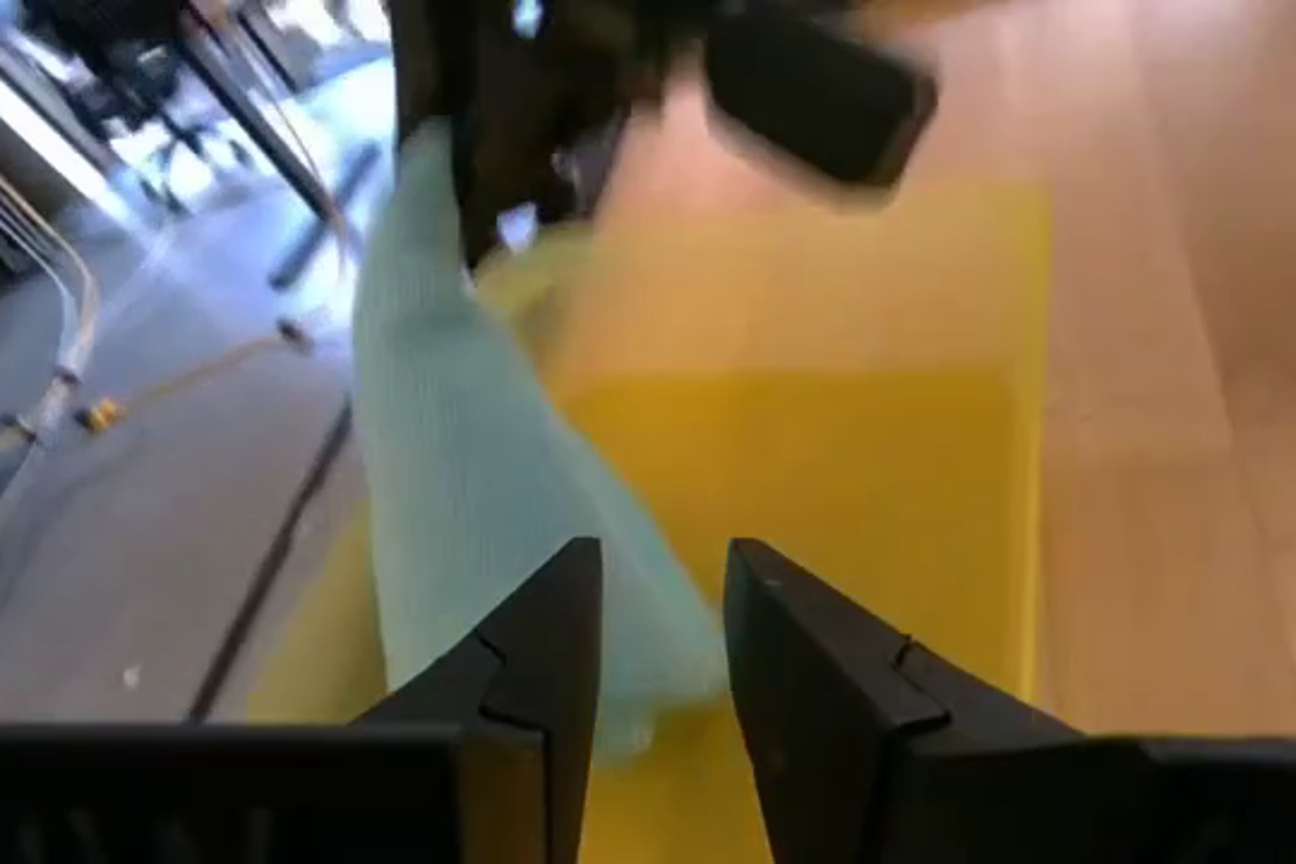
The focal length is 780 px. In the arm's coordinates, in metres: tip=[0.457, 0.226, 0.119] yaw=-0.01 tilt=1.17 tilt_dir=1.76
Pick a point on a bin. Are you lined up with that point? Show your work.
Bin: at (858, 481)
Where the gripper would land if lowered vertically: (856, 833)
Error right in the image ≈ 0.025 m
Error up in the image ≈ 0.100 m
Image right, in the arm's axes = (cos(yaw), sin(yaw)) = (cos(-0.01), sin(-0.01)) = (1.000, -0.010)
Image up, in the arm's axes = (-sin(yaw), cos(yaw)) = (0.010, 1.000)
Move = error right × image right + error up × image up = 0.025 × (1.000, -0.010) + 0.100 × (0.010, 1.000) = (0.026, 0.100) m
New position = tip + move = (0.457, 0.226) + (0.026, 0.100) = (0.483, 0.326) m
Distance to move = √(0.026² + 0.100²) = 0.103 m
Lined up (within 0.02 m)? 0.103 ≥ 0.02, so no
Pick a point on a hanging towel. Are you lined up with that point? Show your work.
Hanging towel: at (474, 457)
Where the gripper would land if lowered vertically: (856, 833)
Error right in the image ≈ -0.056 m
Error up in the image ≈ 0.064 m
Image right, in the arm's axes = (cos(yaw), sin(yaw)) = (cos(-0.01), sin(-0.01)) = (1.000, -0.010)
Image up, in the arm's axes = (-sin(yaw), cos(yaw)) = (0.010, 1.000)
Move = error right × image right + error up × image up = -0.056 × (1.000, -0.010) + 0.064 × (0.010, 1.000) = (-0.055, 0.065) m
New position = tip + move = (0.457, 0.226) + (-0.055, 0.065) = (0.402, 0.291) m
Distance to move = √((-0.055)² + 0.065²) = 0.085 m
Lined up (within 0.02 m)? 0.085 ≥ 0.02, so no
